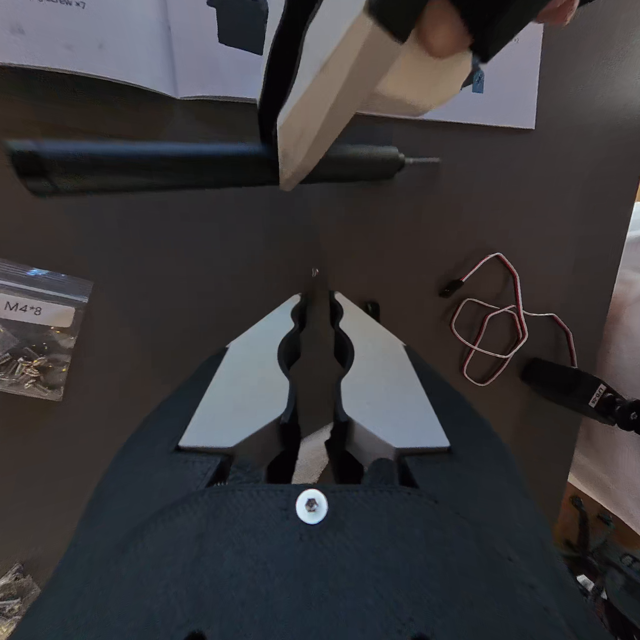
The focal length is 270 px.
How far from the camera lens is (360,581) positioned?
0.136 feet

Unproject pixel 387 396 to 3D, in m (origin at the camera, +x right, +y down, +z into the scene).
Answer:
(0.019, 0.022, 0.077)

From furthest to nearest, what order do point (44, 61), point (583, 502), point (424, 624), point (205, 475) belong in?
point (583, 502), point (44, 61), point (205, 475), point (424, 624)

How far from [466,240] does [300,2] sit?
0.143 metres

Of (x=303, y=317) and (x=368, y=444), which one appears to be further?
(x=303, y=317)

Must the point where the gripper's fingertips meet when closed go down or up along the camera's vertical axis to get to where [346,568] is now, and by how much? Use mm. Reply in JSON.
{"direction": "down", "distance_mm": 54}

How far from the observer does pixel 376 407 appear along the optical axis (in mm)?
74

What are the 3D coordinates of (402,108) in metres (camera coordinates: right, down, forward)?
(0.031, -0.080, 0.101)

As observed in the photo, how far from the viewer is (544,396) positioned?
8.36 inches

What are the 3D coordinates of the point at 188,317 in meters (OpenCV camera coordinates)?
(-0.070, -0.001, 0.143)

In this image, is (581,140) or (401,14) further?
(581,140)

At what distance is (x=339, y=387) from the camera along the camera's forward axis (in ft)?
0.263

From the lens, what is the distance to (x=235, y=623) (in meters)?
0.038

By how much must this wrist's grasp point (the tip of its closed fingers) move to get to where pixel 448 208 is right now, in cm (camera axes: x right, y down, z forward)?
(8.1, -5.5, 1.5)

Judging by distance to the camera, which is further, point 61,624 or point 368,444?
point 368,444

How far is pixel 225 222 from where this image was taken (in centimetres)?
13.9

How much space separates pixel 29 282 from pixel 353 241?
6.18 inches

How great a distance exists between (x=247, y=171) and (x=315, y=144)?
31mm

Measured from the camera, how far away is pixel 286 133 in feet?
0.323

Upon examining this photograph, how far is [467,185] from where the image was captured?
16.8cm

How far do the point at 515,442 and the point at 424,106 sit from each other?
240 mm

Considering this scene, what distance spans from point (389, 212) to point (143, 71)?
0.133 m

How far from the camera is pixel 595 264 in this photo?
20.3 cm

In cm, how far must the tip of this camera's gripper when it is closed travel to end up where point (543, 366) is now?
17.0

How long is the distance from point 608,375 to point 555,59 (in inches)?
9.28

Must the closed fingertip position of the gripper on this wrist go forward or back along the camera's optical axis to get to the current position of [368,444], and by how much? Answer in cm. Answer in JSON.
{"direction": "back", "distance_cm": 8.5}

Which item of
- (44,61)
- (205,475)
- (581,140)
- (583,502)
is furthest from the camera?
(583,502)
